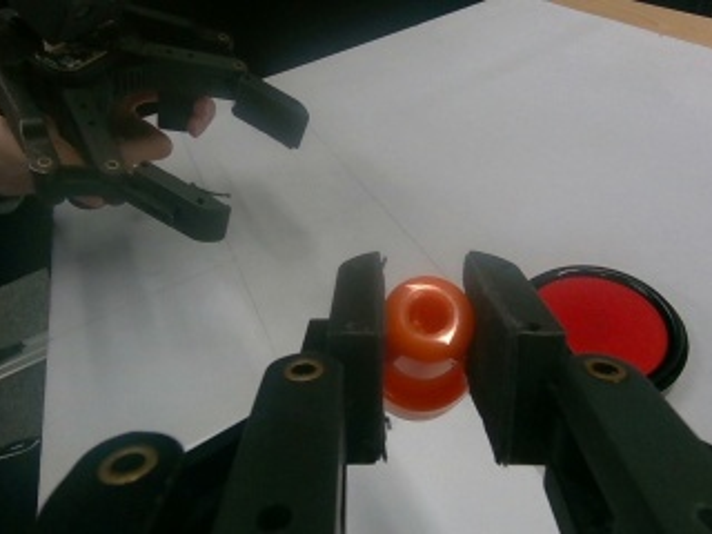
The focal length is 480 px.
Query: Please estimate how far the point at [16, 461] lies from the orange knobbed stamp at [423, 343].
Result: 394mm
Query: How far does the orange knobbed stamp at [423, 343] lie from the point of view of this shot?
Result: 91mm
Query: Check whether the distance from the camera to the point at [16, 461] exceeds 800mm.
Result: no
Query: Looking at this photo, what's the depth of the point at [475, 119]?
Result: 345mm
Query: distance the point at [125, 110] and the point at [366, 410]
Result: 230mm
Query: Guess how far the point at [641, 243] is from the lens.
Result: 230mm
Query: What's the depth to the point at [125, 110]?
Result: 247mm
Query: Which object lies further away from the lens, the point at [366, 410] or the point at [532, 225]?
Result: the point at [532, 225]
